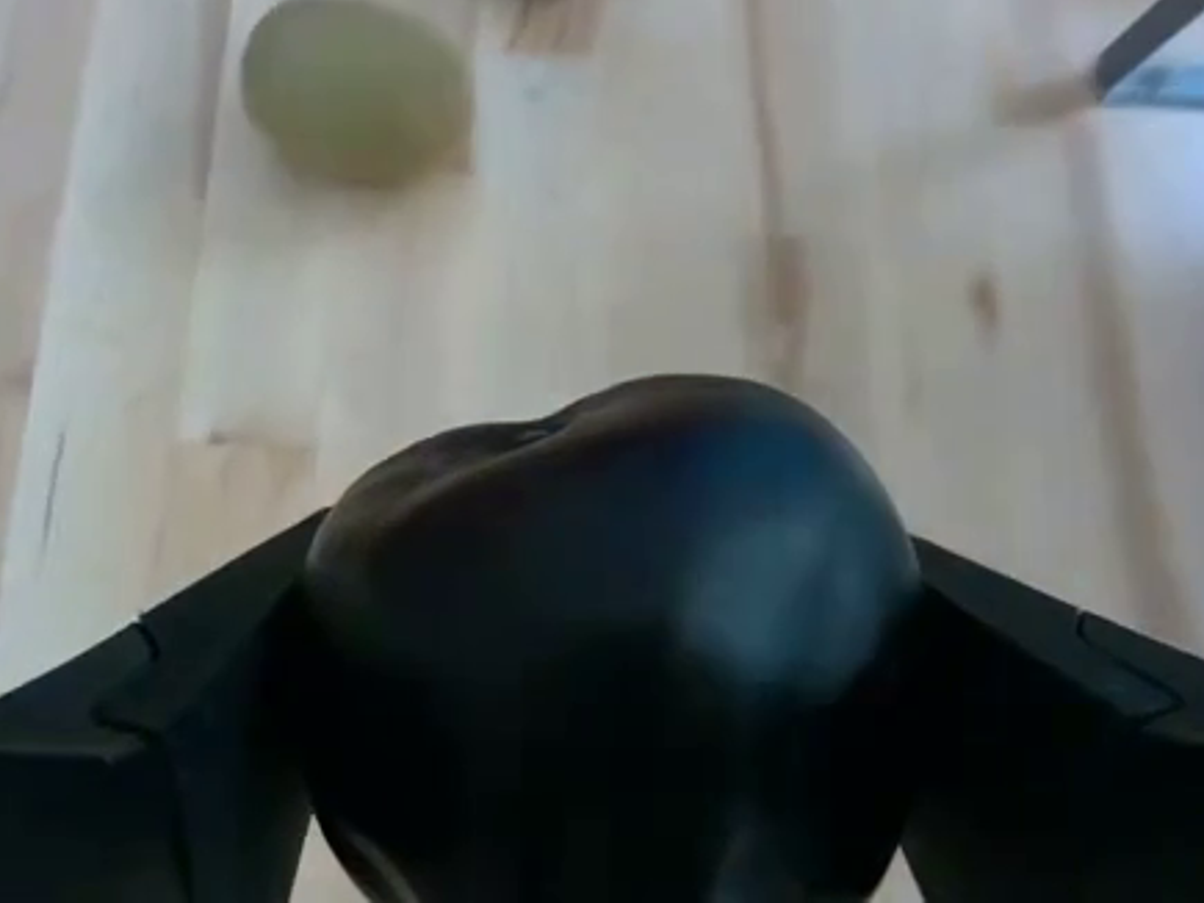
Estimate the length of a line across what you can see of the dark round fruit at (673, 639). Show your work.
Real size ~ 5.2 cm
Edges: (297, 639), (909, 639)
Size in the image = 909 - 297 = 612 px
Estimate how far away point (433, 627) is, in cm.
6.7
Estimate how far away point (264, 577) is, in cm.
8.4
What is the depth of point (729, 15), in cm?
32.1
